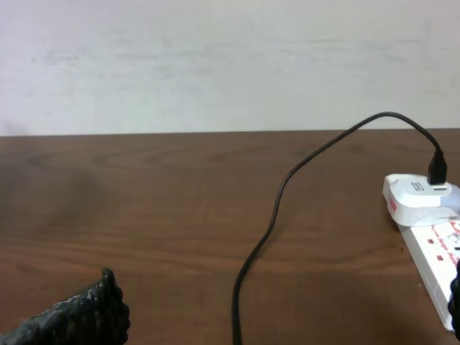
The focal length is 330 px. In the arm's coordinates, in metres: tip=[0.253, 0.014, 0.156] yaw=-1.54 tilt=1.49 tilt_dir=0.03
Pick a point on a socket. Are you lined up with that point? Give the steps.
Socket: pixel (447, 255)
Spot straight below the gripper: below the image
Gap right in the image ≈ 0.147 m
Gap up in the image ≈ 0.165 m
Image right, in the arm's axes = (cos(yaw), sin(yaw)) = (cos(-1.54), sin(-1.54)) = (0.031, -1.000)
Image up, in the arm's axes = (-sin(yaw), cos(yaw)) = (1.000, 0.031)
Move = gap right × image right + gap up × image up = 0.147 × (0.031, -1.000) + 0.165 × (1.000, 0.031) = (0.170, -0.142) m
New position = tip + move = (0.253, 0.014) + (0.170, -0.142) = (0.423, -0.128) m
Length of the move = √(0.170² + (-0.142)²) = 0.222 m
Lined up (within 0.02 m)? 0.222 ≥ 0.02, so no
